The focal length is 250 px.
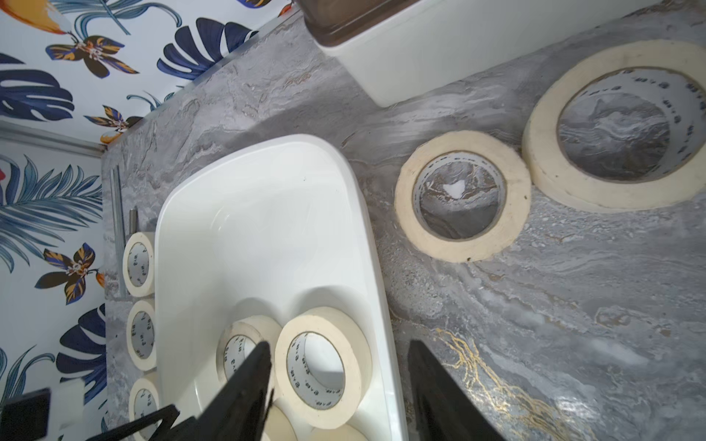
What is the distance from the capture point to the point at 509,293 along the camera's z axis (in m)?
0.239

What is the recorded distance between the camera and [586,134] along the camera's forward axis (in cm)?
22.4

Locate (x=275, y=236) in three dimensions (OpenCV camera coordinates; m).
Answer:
(-0.098, 0.029, 0.368)

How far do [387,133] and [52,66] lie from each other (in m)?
0.635

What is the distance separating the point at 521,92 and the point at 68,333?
0.993m

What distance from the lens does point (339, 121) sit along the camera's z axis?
1.106 ft

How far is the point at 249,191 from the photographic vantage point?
39.7 cm

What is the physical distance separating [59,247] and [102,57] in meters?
0.465

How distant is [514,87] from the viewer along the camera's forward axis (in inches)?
9.93

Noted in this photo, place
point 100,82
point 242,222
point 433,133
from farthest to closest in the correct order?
point 100,82, point 242,222, point 433,133

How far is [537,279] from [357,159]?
8.82 inches

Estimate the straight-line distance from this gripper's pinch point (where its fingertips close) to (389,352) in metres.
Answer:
0.121

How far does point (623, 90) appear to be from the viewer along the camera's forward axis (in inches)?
8.41

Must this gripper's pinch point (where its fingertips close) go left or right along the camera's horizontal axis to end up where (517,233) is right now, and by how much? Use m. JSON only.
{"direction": "right", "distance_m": 0.149}

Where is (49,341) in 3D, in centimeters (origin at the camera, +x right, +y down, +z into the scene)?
(-68.0, 27.3, 57.4)

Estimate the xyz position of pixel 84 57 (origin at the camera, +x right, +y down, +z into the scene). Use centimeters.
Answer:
(-46.9, -26.9, 44.8)

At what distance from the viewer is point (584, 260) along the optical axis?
217 millimetres

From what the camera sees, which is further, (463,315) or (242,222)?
(242,222)

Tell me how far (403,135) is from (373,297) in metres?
0.185

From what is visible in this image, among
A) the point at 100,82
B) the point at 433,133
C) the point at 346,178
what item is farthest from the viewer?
the point at 100,82

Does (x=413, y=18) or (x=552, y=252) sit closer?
(x=413, y=18)

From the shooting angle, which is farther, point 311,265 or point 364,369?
point 311,265

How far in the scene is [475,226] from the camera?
0.837 ft

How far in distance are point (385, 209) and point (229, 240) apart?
267 millimetres

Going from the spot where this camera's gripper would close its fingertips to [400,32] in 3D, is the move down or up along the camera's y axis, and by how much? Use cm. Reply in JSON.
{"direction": "up", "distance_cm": 18.0}

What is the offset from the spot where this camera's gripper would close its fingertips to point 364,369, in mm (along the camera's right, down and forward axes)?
(24, 106, 175)

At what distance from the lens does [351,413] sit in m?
0.262
